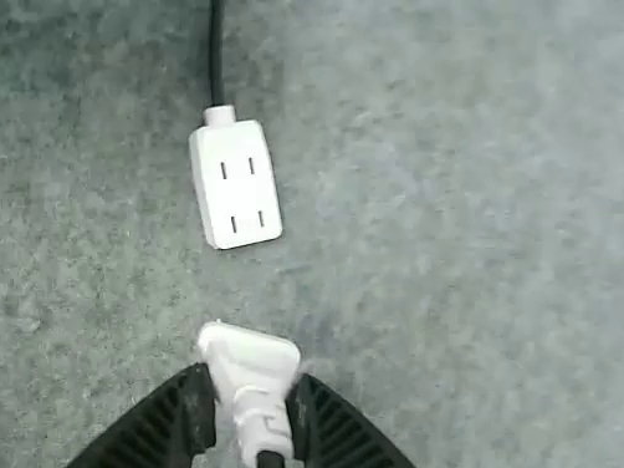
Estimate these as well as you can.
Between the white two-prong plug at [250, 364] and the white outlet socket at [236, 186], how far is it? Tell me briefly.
Around 13.5 cm.
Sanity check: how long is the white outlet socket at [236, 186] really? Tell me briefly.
Around 6.2 cm long.
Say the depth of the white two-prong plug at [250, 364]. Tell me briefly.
Looks like 13.4 cm.
